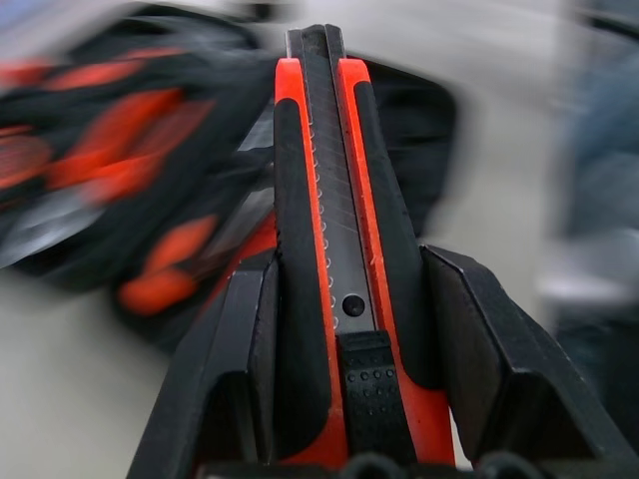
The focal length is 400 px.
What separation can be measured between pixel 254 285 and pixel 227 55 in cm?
25.2

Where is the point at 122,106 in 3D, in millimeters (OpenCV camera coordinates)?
(-120, -83, 239)

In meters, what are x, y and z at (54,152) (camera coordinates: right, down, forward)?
(-0.146, -0.049, 0.215)

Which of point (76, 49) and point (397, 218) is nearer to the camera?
point (397, 218)

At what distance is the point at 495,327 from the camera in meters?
0.063

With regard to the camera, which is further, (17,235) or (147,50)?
(147,50)

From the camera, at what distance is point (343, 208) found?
0.344 ft

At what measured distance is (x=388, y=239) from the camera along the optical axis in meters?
0.095

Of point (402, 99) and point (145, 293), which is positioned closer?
point (145, 293)

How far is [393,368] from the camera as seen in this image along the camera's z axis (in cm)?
7.7

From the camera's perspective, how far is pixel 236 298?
72mm

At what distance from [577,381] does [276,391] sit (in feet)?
0.169

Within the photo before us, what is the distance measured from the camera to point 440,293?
82 millimetres

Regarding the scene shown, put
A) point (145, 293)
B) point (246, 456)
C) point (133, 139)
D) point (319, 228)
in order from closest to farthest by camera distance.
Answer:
point (246, 456)
point (319, 228)
point (145, 293)
point (133, 139)

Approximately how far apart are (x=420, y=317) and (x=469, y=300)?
1.8 cm

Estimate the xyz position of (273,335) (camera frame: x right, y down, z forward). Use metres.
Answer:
(-0.009, 0.019, 0.078)

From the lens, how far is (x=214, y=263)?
18.9 cm

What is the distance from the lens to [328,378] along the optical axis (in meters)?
0.076

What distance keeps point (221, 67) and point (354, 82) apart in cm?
17.5

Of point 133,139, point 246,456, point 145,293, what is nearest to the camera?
point 246,456

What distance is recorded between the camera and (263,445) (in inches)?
2.57

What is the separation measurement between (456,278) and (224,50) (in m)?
0.270
